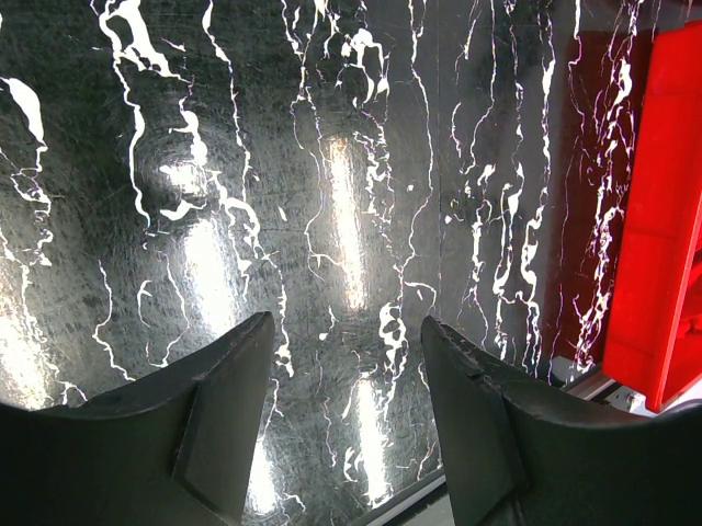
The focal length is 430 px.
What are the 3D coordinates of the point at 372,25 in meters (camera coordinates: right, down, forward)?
(0.012, -0.151, 0.265)

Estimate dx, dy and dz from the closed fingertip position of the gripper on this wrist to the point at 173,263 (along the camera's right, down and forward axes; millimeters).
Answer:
(-98, -21, 90)

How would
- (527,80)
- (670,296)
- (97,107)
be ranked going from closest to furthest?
(97,107), (527,80), (670,296)

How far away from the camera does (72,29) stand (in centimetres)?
18.9

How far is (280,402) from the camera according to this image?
0.996ft

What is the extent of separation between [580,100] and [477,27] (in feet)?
0.50

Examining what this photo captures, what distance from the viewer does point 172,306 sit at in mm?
245

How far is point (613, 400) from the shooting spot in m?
0.59

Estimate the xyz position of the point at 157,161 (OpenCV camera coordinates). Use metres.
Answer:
(-0.102, -0.055, 0.221)

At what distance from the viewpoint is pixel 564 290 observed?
46.9 cm

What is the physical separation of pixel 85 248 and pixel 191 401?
0.18 metres

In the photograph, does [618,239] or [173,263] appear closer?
[173,263]

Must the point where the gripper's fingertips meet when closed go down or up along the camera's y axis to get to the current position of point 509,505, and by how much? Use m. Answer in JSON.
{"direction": "down", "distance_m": 0.021}

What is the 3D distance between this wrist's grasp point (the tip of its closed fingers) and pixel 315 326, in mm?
157

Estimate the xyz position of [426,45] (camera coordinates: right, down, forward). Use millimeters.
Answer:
(50, -152, 290)

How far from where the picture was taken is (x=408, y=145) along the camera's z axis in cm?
30.4

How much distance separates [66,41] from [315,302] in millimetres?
195

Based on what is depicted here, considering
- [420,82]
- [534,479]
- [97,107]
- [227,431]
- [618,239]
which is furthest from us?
[618,239]

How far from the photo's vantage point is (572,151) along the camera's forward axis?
40.9 centimetres

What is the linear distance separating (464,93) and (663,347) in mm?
383

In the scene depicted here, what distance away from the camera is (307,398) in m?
0.32

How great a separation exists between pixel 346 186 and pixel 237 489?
0.21m

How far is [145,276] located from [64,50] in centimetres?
11.2

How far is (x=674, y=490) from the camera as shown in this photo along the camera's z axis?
37 millimetres

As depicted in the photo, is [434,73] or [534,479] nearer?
[534,479]

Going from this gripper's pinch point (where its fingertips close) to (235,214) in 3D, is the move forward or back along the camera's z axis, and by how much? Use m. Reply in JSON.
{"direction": "forward", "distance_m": 0.101}

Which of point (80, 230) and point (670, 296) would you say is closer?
point (80, 230)
